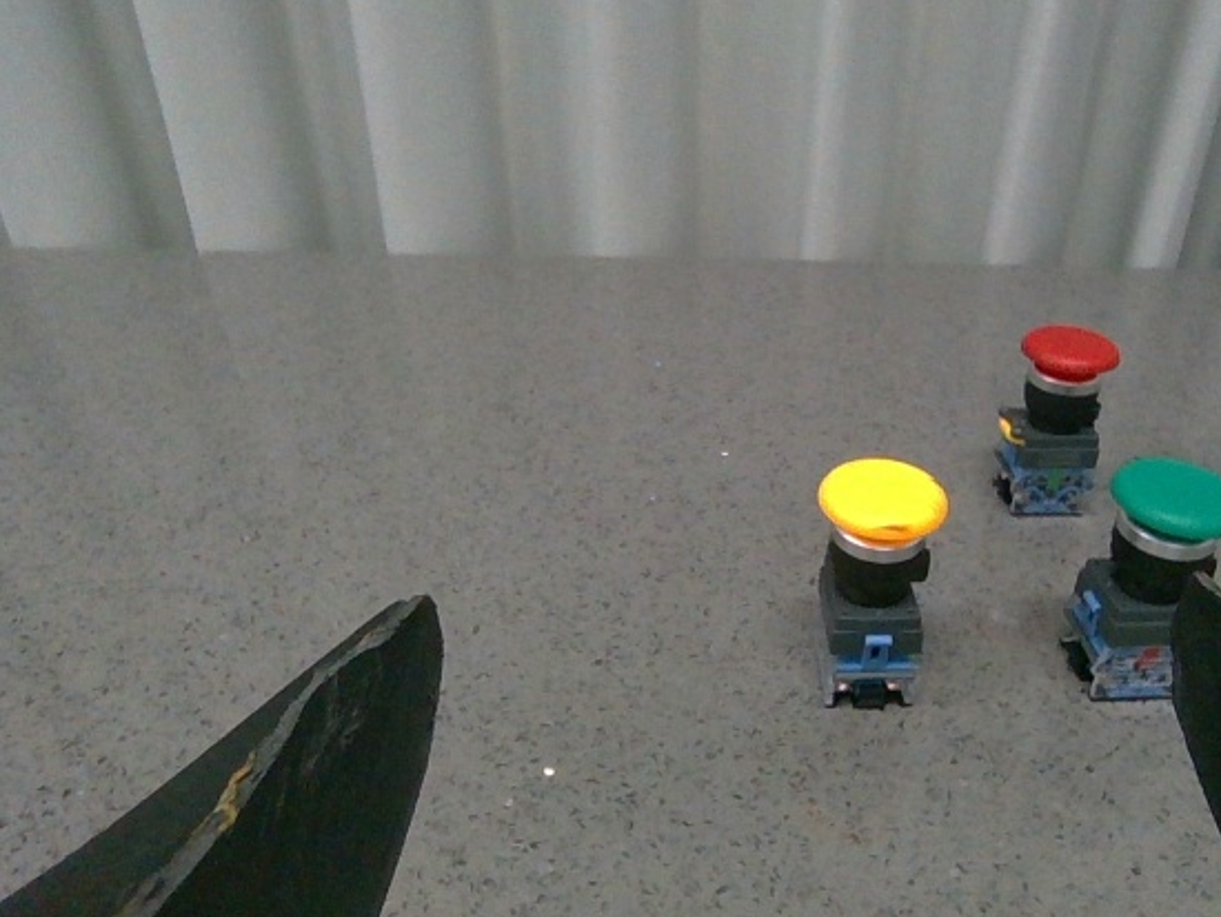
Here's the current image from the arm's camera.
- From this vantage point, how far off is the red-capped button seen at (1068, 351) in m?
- About 0.357m
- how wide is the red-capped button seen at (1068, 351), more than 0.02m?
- Yes
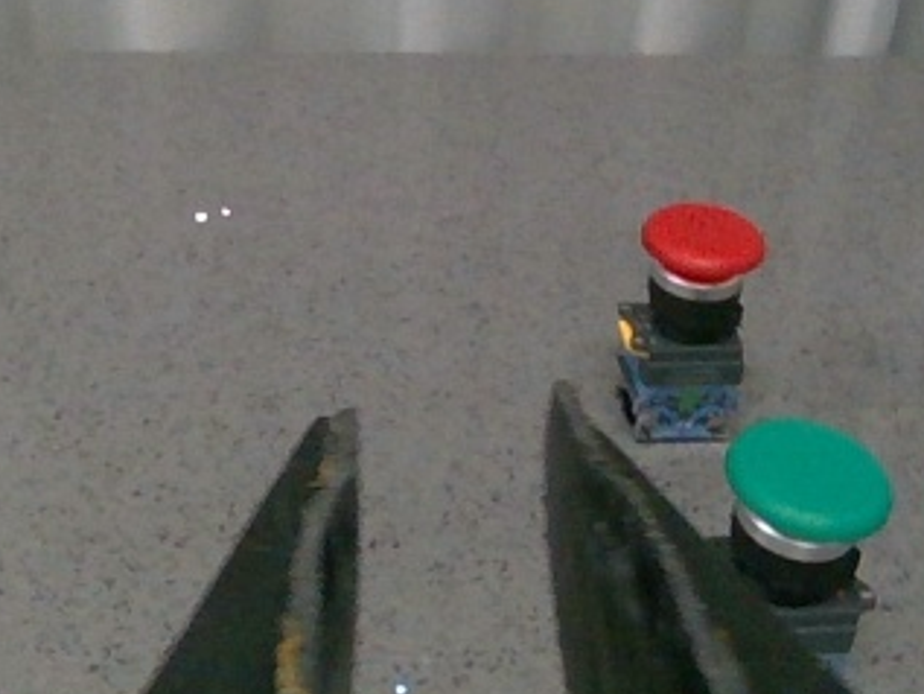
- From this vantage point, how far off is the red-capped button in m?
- About 0.364m
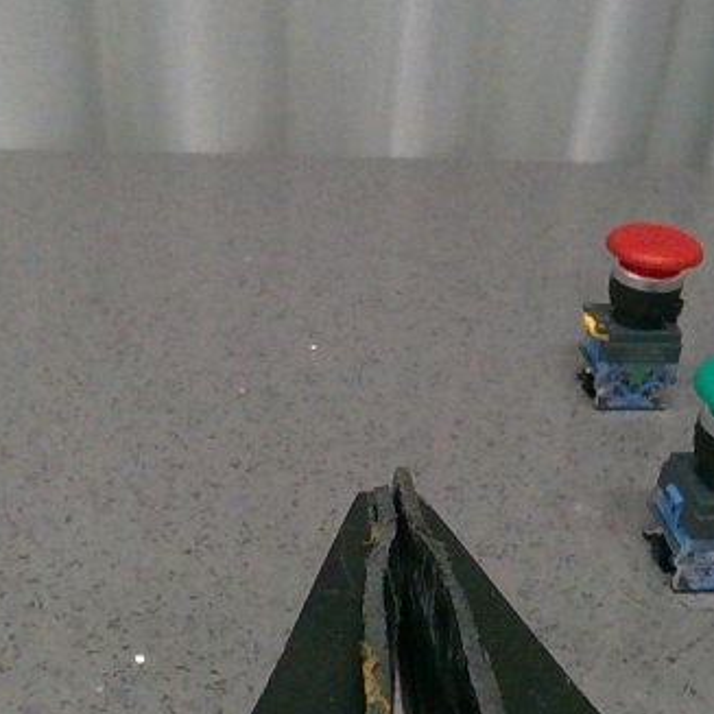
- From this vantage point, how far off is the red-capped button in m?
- About 0.353m
